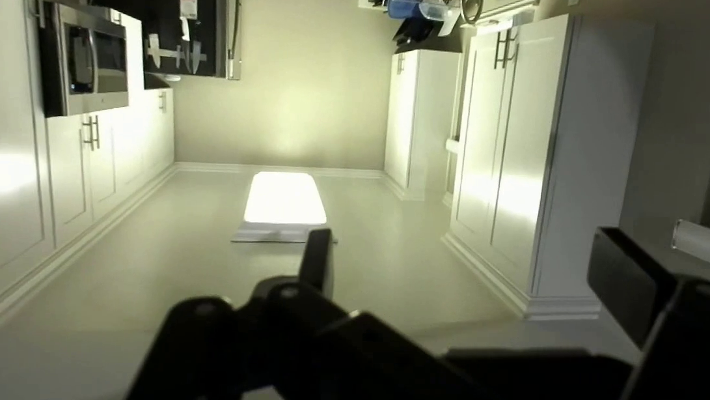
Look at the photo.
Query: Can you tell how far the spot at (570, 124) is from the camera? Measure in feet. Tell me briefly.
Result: Looking through the camera, the spot at (570, 124) is about 5.6 ft away.
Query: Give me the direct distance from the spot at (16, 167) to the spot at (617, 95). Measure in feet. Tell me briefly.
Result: The real-world distance between the spot at (16, 167) and the spot at (617, 95) is approximately 7.0 ft.
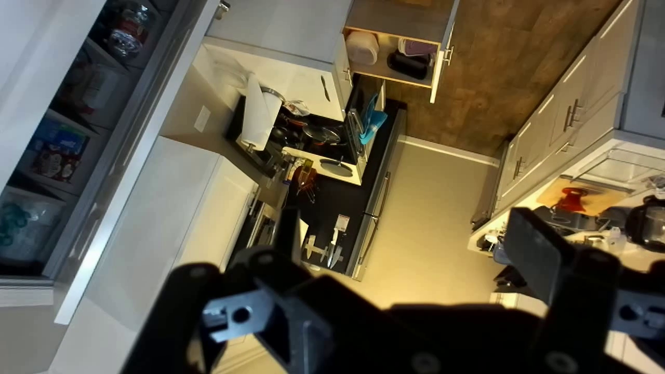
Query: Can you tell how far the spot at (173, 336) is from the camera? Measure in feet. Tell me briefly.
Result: Looking through the camera, the spot at (173, 336) is about 0.3 ft away.
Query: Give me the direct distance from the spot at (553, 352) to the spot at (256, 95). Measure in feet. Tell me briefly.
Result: The real-world distance between the spot at (553, 352) and the spot at (256, 95) is approximately 6.6 ft.
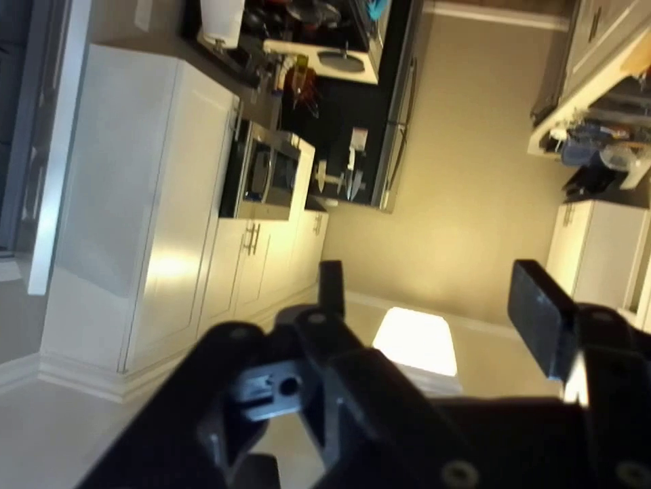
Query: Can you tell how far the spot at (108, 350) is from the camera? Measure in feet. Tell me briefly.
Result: Looking through the camera, the spot at (108, 350) is about 5.5 ft away.
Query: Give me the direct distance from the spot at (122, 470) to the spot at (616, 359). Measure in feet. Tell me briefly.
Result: The real-world distance between the spot at (122, 470) and the spot at (616, 359) is approximately 0.3 ft.
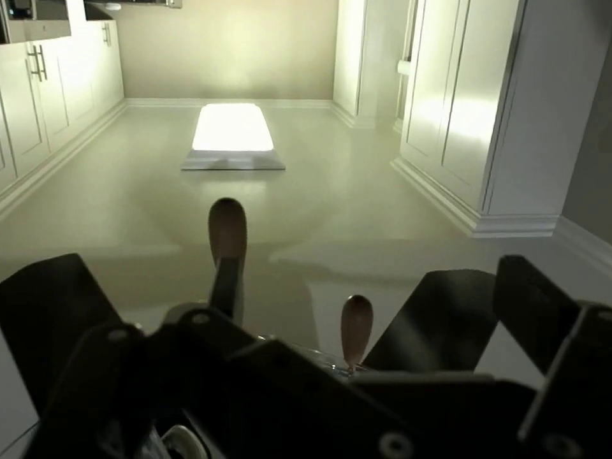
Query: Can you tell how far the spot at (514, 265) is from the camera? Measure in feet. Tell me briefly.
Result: Looking through the camera, the spot at (514, 265) is about 0.5 ft away.
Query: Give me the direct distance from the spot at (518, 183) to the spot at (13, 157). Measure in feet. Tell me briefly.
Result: The real-world distance between the spot at (518, 183) and the spot at (13, 157) is approximately 6.6 ft.
